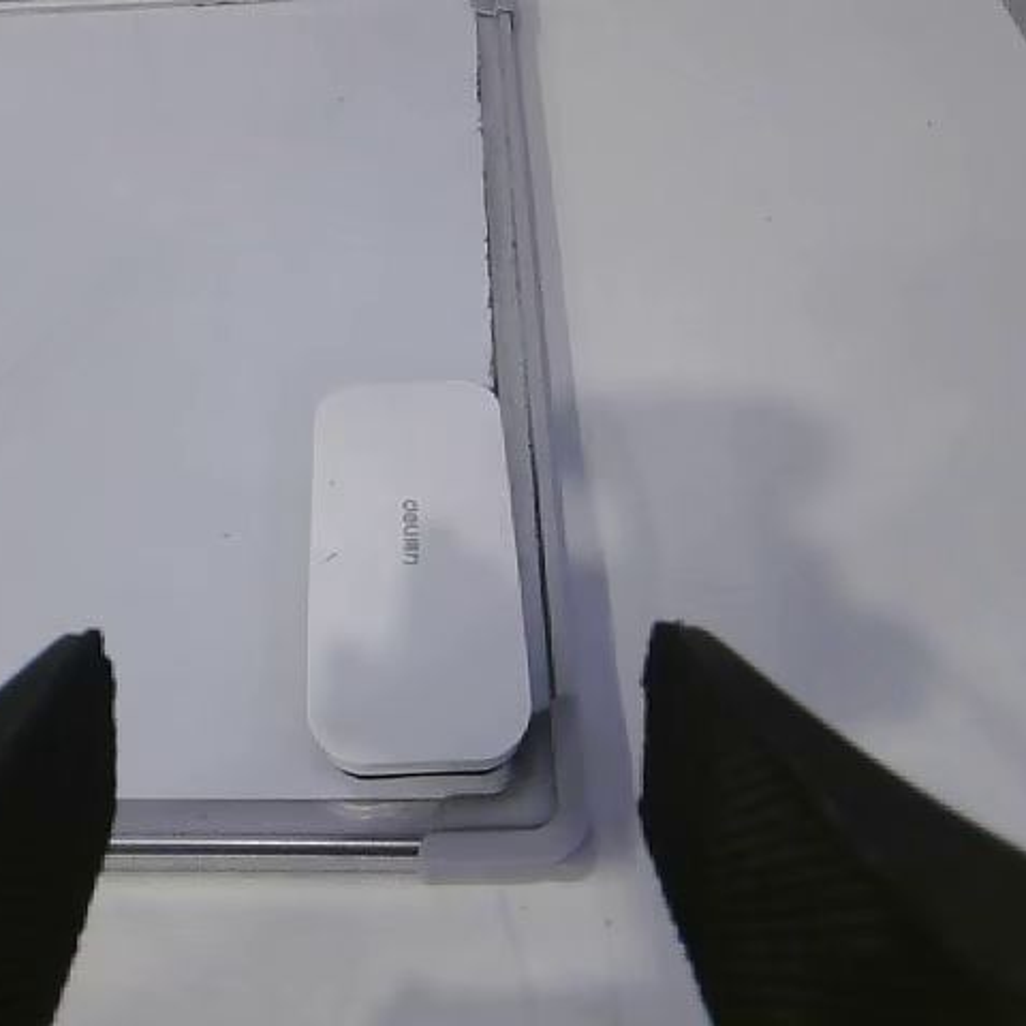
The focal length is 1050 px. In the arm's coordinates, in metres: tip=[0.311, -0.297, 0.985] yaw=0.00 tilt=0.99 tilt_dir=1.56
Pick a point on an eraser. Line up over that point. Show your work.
Eraser: pixel (411, 573)
Going straight down, the gripper lands at: (354, 952)
Error right in the image ≈ 0.018 m
Error up in the image ≈ 0.099 m
Image right, in the arm's axes = (cos(yaw), sin(yaw)) = (cos(0.00), sin(0.00)) = (1.000, 0.000)
Image up, in the arm's axes = (-sin(yaw), cos(yaw)) = (0.000, 1.000)
Move = error right × image right + error up × image up = 0.018 × (1.000, 0.000) + 0.099 × (0.000, 1.000) = (0.018, 0.099) m
New position = tip + move = (0.311, -0.297) + (0.018, 0.099) = (0.329, -0.198) m
Distance to move = √(0.018² + 0.099²) = 0.101 m
Lined up already (within 0.02 m)? 0.101 ≥ 0.02, so no
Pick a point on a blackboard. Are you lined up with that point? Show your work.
Blackboard: pixel (125, 428)
Going straight down, the gripper lands at: (354, 952)
Error right in the image ≈ -0.082 m
Error up in the image ≈ 0.178 m
Image right, in the arm's axes = (cos(yaw), sin(yaw)) = (cos(0.00), sin(0.00)) = (1.000, 0.000)
Image up, in the arm's axes = (-sin(yaw), cos(yaw)) = (0.000, 1.000)
Move = error right × image right + error up × image up = -0.082 × (1.000, 0.000) + 0.178 × (0.000, 1.000) = (-0.082, 0.178) m
New position = tip + move = (0.311, -0.297) + (-0.082, 0.178) = (0.229, -0.119) m
Distance to move = √((-0.082)² + 0.178²) = 0.196 m
Lined up (within 0.02 m)? 0.196 ≥ 0.02, so no
